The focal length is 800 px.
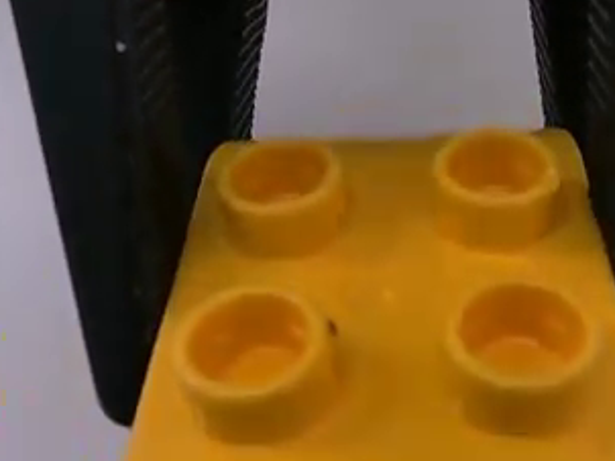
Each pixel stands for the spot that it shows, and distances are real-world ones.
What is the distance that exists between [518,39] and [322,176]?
0.140 meters

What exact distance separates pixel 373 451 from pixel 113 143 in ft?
0.097

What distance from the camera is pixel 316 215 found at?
0.065 meters

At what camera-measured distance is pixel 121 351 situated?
6.7cm

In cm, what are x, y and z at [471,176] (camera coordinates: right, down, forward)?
(1.5, -0.5, 7.1)

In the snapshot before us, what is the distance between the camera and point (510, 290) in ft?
0.189

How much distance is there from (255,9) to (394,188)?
4.9 centimetres

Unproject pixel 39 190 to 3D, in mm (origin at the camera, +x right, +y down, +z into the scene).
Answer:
(-54, -8, 170)

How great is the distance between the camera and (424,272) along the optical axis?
6.3cm

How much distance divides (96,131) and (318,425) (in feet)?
0.090

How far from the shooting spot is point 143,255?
0.210ft

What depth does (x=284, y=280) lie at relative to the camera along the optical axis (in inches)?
2.51

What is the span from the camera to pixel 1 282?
151mm

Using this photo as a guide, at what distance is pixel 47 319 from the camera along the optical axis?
0.143m

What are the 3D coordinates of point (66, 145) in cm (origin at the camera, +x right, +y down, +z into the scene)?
(-1.8, -0.6, 6.2)

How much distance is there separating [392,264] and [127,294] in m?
0.021

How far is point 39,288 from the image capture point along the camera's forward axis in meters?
0.149
